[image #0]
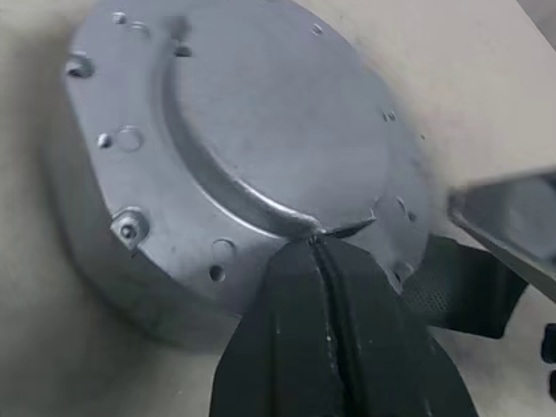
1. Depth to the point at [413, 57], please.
29.7 cm
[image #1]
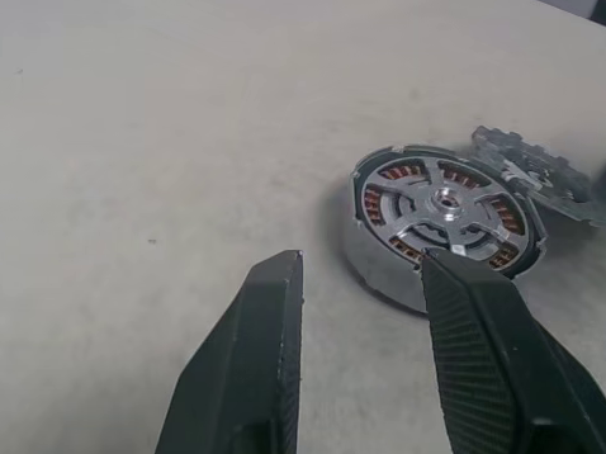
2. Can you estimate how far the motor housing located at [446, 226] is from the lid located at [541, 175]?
7.0 cm
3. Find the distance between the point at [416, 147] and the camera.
22.7 cm
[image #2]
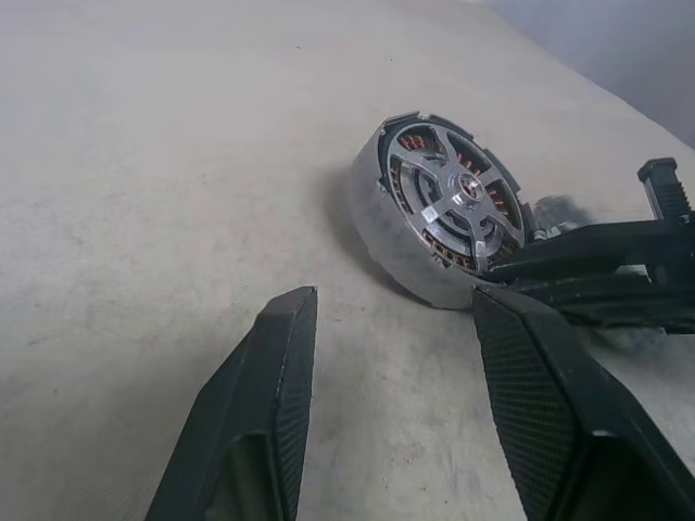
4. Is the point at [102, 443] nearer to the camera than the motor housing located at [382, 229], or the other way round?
the point at [102, 443]
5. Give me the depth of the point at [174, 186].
15.8 cm
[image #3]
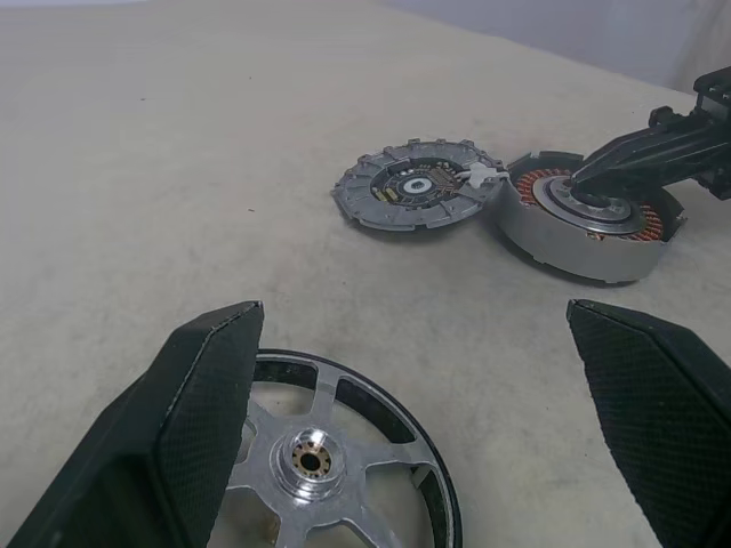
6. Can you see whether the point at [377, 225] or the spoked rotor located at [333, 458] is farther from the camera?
the point at [377, 225]
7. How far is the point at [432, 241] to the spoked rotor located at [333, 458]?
13.8 cm
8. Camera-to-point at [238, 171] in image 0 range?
10.3 cm
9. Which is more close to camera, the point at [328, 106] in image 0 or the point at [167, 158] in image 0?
the point at [167, 158] in image 0
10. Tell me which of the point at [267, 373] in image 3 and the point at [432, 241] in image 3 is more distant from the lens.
the point at [432, 241] in image 3
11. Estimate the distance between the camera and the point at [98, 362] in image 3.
16.7 cm
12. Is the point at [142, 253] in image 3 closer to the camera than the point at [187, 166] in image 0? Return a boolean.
false
